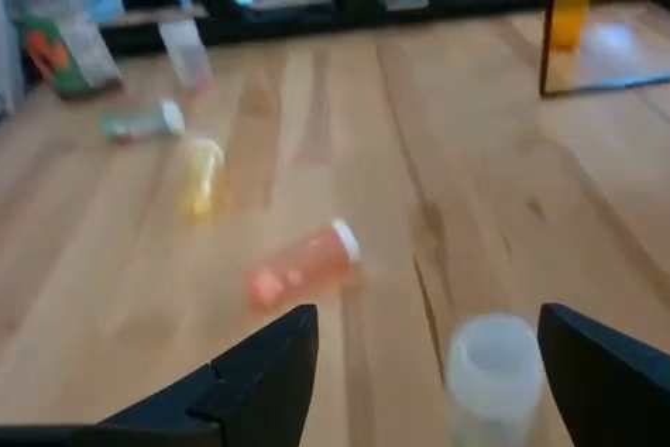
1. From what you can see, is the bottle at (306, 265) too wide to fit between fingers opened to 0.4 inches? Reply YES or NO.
YES
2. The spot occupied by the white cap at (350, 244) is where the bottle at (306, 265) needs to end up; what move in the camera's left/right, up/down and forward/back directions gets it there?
Right 0.9 inches / up 0.5 inches / forward 0.1 inches
